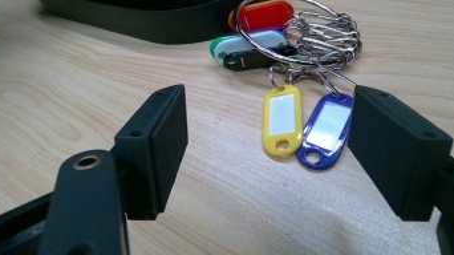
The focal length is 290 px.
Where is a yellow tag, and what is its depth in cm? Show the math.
Location: (282, 138)
Opposite edges: (263, 121), (300, 121)
Span in the image = 300 - 263 = 37 px
Real span ≈ 2.0 cm
Depth = focal length * real span / span in the image = 290 * 2.0 / 37 = 15.7 cm
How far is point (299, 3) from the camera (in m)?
0.249
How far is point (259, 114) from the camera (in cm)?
16.6
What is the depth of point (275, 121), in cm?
15.5
